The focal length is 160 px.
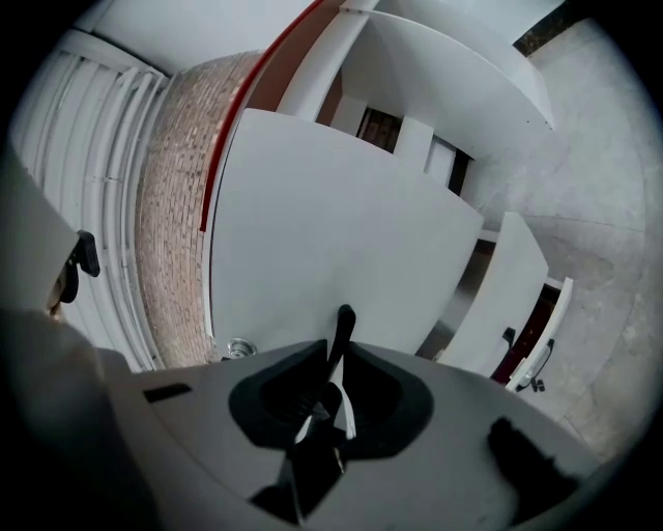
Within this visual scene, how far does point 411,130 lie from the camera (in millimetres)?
510

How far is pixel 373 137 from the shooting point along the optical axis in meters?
0.667

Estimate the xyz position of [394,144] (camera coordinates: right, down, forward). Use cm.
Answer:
(31.1, -63.3, 67.1)

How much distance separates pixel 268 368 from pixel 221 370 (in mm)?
22

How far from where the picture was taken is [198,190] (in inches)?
30.46

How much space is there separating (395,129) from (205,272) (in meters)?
1.008

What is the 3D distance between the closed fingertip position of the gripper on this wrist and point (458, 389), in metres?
0.085

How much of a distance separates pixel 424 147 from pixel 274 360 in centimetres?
83.4

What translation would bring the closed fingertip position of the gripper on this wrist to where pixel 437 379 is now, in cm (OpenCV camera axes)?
(5.2, -0.3, -5.4)

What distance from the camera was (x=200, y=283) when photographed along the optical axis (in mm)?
945

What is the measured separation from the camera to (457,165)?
62.0 cm

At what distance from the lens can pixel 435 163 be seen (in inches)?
24.89

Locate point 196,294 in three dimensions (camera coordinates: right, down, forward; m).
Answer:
(-1.078, 0.223, 0.972)

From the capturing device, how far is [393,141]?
66.6 cm

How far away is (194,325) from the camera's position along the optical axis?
1064 millimetres

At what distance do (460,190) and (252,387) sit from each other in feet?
3.380

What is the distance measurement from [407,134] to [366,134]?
0.784 ft

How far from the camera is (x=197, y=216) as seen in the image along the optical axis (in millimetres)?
818

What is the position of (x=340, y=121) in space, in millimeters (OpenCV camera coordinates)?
(23, -613, 529)
